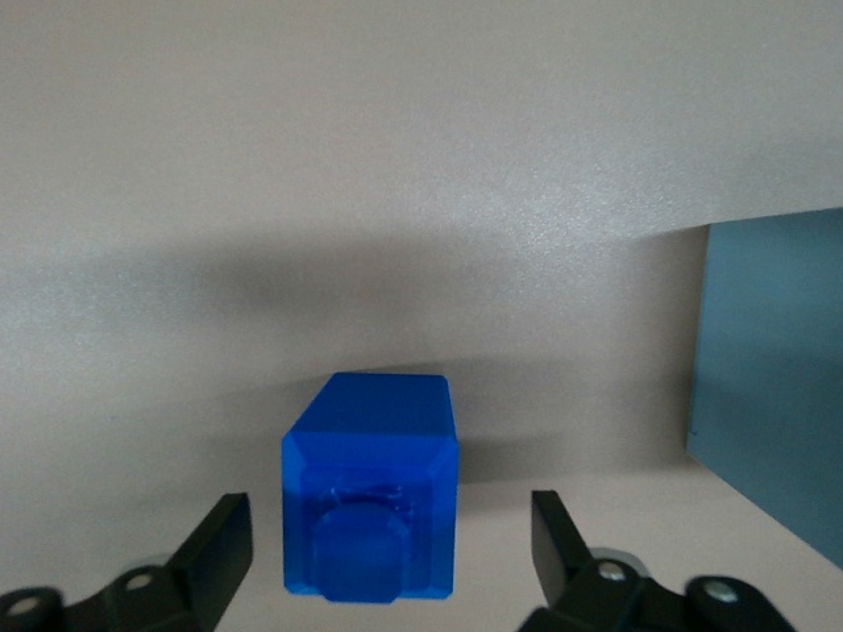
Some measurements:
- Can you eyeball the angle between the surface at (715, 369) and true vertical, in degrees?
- 2°
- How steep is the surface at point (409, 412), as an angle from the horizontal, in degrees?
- 90°
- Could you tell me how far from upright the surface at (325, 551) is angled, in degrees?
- 83°
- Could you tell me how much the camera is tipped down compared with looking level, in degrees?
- 84°
